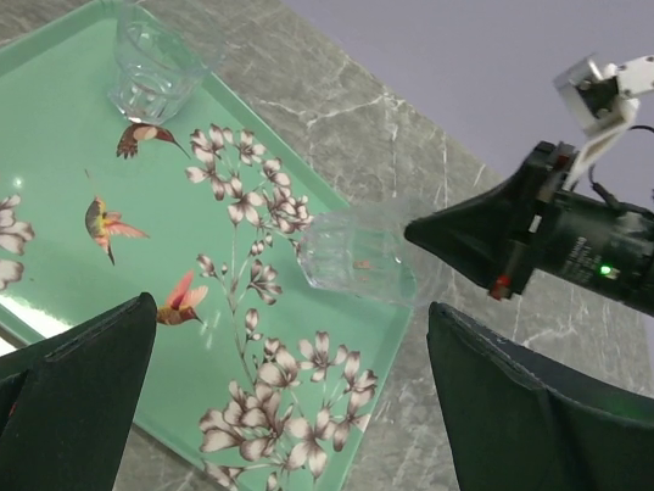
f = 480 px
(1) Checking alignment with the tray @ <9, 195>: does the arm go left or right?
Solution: It's left for the tray @ <9, 195>.
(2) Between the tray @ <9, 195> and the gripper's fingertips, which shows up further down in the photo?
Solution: In the photo, the gripper's fingertips appear further down.
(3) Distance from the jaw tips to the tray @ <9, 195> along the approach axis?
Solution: 7.0 in or so.
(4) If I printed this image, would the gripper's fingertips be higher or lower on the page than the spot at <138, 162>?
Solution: The gripper's fingertips are lower in the image.
